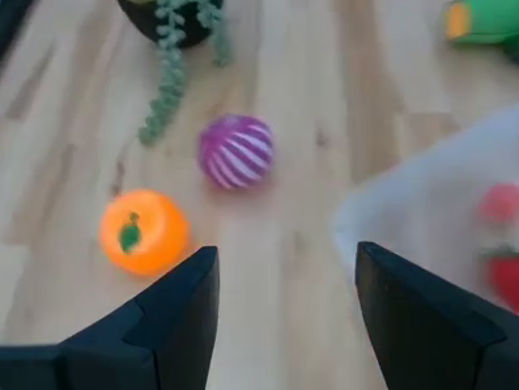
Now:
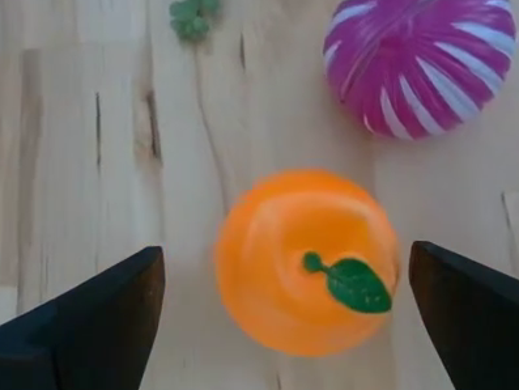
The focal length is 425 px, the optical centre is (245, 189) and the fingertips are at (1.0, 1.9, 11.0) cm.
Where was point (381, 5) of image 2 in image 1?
[211, 126]
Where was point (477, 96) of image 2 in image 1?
[253, 167]
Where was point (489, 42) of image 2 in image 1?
[252, 143]
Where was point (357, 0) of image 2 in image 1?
[207, 125]
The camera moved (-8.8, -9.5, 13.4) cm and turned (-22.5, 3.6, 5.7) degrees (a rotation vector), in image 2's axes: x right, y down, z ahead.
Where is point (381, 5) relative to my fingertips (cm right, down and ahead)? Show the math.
Same point in image 1: (211, 126)
Lens distortion: small
Corrected for the turn = (211, 126) rotated by (22.5, -3.6, -5.7) degrees = (160, -61)
Disparity in x = 160 - 381 = -221 px
Pixels from centre = 160 - 245 = -85 px
Depth = (focal length * move right - pixels from centre * move ahead) / disparity = (425 * (-8.8) - (-85) * 13.4) / (-221) = (-3740 - (-1139)) / (-221) = -2601 / (-221) = 11.8 cm
Right of the camera = (x - centre x) * depth / focal length = (381 - 245) * 11.8 / 425 = 3.8 cm
Down from the camera = (y - centre y) * depth / focal length = (5 - 189) * 11.8 / 425 = -5.1 cm
Offset = (right, down, depth) - fingertips = (3.8, -5.1, 11.8) - (1.0, 1.9, 11.0) = (2.8, -7.0, 0.8) cm
Between the fingers? no
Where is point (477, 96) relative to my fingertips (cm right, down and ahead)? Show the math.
Same point in image 1: (253, 167)
Lens distortion: small
Corrected for the turn = (253, 167) rotated by (22.5, -3.6, -5.7) degrees = (214, -13)
Disparity in x = 214 - 477 = -263 px
Pixels from centre = 214 - 245 = -31 px
Depth = (focal length * move right - pixels from centre * move ahead) / disparity = (425 * (-8.8) - (-31) * 13.4) / (-263) = (-3740 - (-415.4)) / (-263) = -3324.6 / (-263) = 12.6 cm
Right of the camera = (x - centre x) * depth / focal length = (477 - 245) * 12.6 / 425 = 6.9 cm
Down from the camera = (y - centre y) * depth / focal length = (96 - 189) * 12.6 / 425 = -2.8 cm
Offset = (right, down, depth) - fingertips = (6.9, -2.8, 12.6) - (1.0, 1.9, 11.0) = (5.9, -4.7, 1.6) cm
Between the fingers? no
